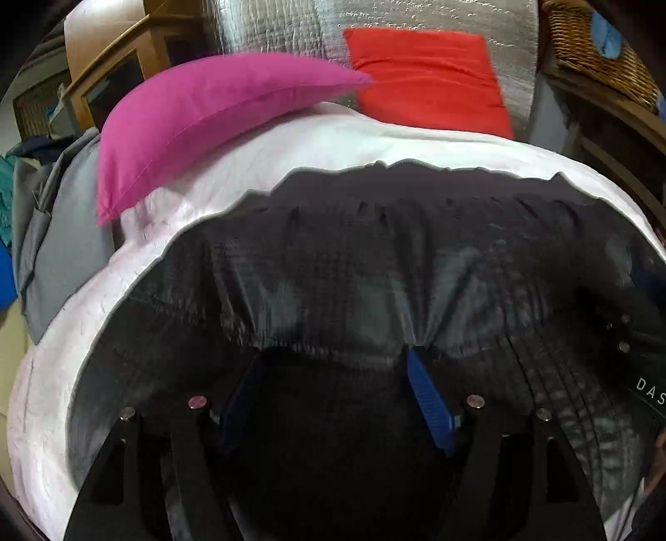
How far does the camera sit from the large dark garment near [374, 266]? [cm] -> 12.2 centimetres.
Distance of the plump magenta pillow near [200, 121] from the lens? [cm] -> 21.6 centimetres.
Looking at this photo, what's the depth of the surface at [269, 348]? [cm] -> 11.3 centimetres.
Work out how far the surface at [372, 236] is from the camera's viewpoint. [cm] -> 13.3 centimetres.
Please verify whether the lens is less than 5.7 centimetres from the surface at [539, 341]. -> No.
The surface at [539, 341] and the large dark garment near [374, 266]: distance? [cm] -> 9.2 centimetres.
